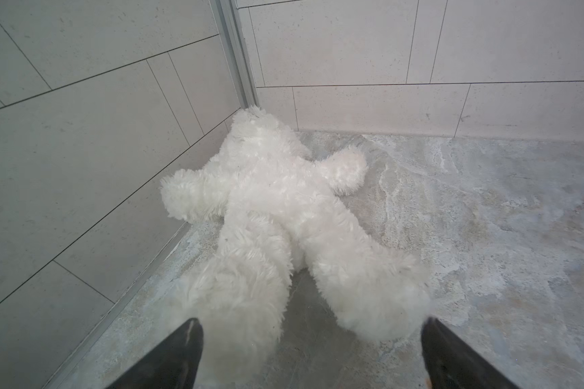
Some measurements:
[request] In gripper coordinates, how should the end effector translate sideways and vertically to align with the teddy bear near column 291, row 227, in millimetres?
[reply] 14 to the left, then 21 down
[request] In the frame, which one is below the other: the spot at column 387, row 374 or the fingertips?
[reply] the spot at column 387, row 374
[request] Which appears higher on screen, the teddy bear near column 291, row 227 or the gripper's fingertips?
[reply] the teddy bear near column 291, row 227
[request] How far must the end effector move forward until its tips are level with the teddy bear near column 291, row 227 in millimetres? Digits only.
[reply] 103
